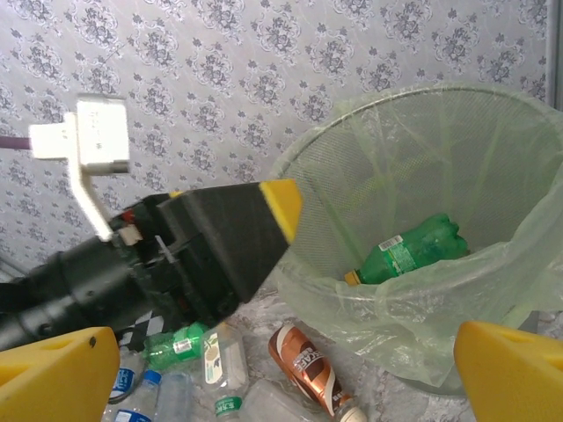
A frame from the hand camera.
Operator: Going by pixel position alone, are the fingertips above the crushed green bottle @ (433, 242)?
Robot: no
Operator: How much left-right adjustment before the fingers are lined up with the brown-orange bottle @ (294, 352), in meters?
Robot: right 0.016 meters
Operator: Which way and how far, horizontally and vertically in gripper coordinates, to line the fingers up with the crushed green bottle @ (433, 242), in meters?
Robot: right 0.195 meters; down 0.154 meters
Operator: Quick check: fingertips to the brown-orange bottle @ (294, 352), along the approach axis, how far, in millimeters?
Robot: 282 millimeters
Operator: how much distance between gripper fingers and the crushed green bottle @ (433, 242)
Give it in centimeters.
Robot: 40.1 centimeters
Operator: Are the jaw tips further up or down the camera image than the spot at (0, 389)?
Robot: up
